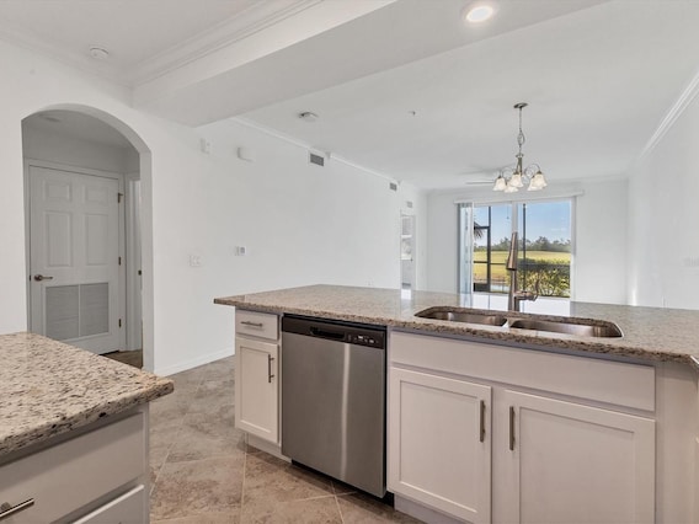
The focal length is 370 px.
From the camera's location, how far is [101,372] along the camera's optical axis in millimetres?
891

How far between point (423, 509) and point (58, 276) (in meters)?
4.09

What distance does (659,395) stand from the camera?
1196 mm

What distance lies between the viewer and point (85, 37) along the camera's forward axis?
2.44 metres

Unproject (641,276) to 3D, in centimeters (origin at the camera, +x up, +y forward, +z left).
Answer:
(-21, 574, -433)

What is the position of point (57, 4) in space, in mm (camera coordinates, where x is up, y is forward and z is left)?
(1504, 2115, 1707)

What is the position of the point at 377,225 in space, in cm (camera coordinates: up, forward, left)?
(69, 708, -51)

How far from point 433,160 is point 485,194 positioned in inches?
122

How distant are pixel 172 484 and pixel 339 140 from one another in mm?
4214

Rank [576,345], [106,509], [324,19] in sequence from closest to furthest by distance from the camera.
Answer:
[106,509] → [576,345] → [324,19]

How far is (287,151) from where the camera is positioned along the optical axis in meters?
4.81

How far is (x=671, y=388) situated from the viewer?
46.8 inches

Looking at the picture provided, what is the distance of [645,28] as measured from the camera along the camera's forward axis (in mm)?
2512

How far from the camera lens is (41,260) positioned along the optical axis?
12.0 ft

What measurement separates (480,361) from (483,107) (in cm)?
314

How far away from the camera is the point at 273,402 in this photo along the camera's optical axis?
2016 mm

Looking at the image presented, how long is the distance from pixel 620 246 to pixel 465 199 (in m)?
3.10

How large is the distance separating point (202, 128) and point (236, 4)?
5.65 feet

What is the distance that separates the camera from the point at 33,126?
3561 mm

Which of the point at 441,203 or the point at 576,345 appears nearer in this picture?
the point at 576,345

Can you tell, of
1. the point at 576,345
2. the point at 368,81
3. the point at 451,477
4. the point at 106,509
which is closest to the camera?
the point at 106,509

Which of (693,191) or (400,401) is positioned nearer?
(400,401)

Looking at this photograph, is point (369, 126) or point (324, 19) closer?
point (324, 19)
